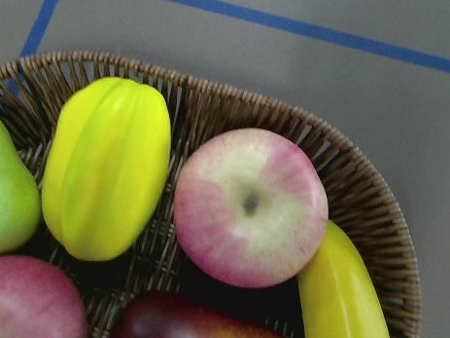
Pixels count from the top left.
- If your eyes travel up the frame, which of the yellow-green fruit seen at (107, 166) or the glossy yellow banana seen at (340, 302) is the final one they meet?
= the yellow-green fruit
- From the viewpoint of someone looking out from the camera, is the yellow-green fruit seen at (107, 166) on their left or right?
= left
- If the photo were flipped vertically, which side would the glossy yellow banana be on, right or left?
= right
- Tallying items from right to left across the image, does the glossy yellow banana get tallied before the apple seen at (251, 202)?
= yes
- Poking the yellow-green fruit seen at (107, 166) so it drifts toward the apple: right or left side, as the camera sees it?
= left
